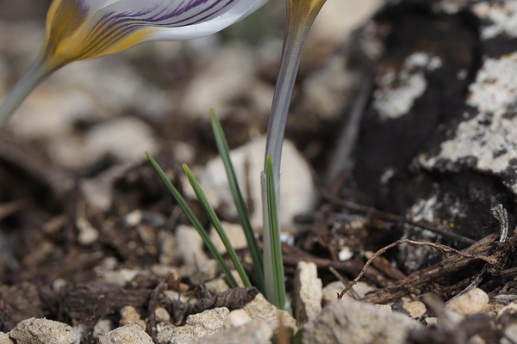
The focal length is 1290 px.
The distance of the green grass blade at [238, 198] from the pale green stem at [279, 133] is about 0.5 in.
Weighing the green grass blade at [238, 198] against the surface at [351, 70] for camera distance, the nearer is the green grass blade at [238, 198].
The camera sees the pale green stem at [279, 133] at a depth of 7.7 in.
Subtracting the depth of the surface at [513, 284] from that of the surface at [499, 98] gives 1.4 in.
